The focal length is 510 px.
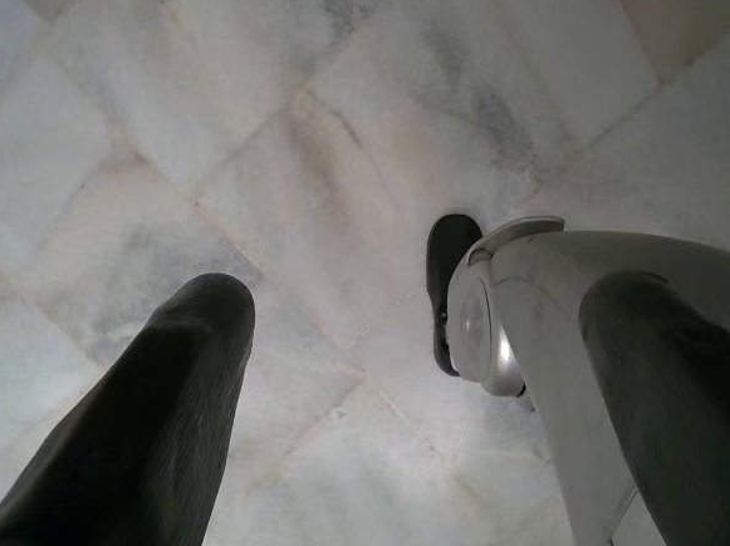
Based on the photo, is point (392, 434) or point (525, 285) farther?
point (392, 434)

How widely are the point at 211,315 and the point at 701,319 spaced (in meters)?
0.077

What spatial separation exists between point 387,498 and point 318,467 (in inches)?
3.74

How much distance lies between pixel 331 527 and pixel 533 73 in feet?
1.976

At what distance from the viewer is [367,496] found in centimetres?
64.0

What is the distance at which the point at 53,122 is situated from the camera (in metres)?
0.617

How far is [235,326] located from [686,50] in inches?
25.77

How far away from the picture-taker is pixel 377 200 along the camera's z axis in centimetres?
59.7

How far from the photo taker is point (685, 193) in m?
0.571

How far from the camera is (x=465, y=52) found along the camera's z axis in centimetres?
57.2

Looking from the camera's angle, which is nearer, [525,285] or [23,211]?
[525,285]

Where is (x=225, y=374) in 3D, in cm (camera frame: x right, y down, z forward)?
(-2.2, 1.6, 8.3)

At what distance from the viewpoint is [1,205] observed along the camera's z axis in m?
0.636

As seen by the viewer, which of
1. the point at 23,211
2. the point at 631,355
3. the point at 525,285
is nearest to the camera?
the point at 631,355

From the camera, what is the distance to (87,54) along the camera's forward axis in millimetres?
604

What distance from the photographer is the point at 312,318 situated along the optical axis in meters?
0.619

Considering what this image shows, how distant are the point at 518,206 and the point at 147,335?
560 mm

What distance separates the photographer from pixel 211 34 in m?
0.591

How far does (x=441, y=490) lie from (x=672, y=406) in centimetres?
61.6

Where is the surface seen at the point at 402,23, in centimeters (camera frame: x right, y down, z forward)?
(4.3, -28.1, 57.3)

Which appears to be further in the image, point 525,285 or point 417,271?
point 417,271

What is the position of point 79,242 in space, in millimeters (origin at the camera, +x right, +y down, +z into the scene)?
(-347, -37, 633)

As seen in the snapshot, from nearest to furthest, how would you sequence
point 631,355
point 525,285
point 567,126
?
1. point 631,355
2. point 525,285
3. point 567,126
